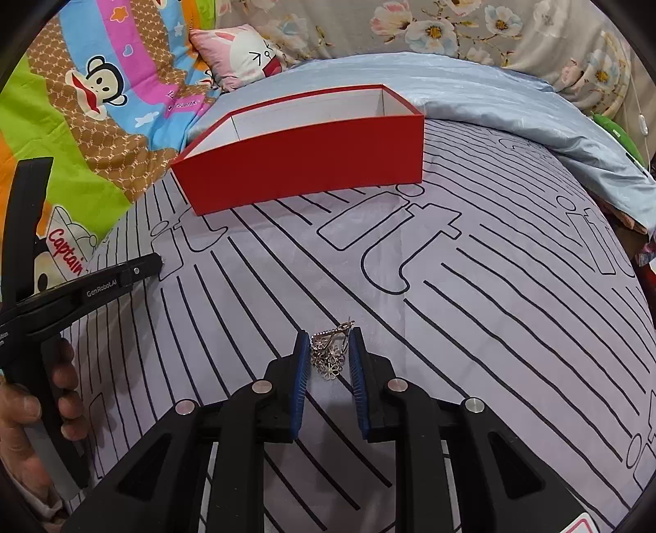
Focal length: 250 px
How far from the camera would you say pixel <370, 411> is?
Approximately 68mm.

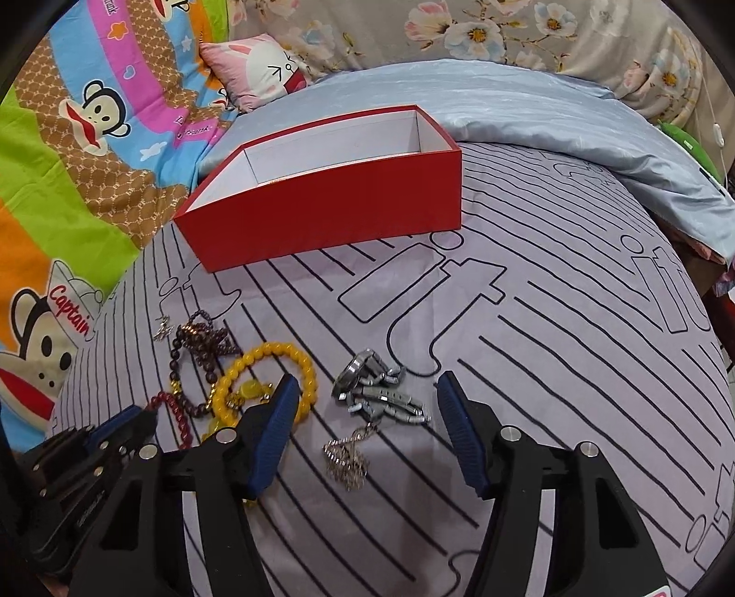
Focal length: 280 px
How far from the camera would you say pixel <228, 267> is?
Approximately 231mm.

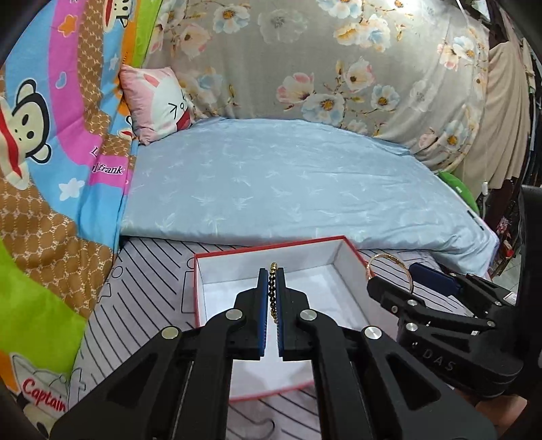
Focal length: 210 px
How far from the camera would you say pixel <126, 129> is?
Approximately 512mm.

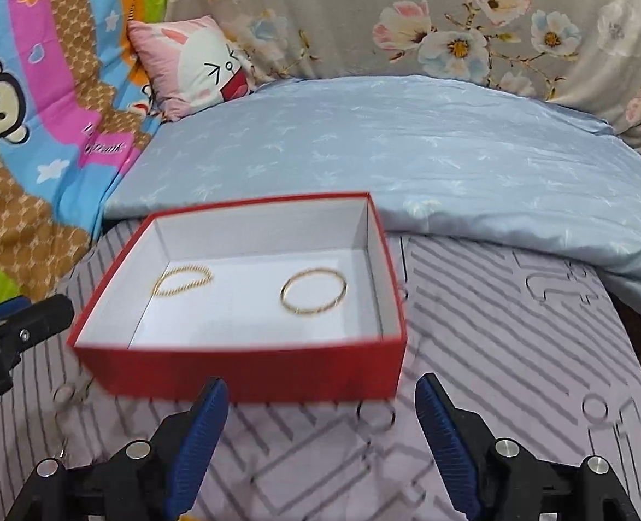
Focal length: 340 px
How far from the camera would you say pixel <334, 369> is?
Approximately 187mm.

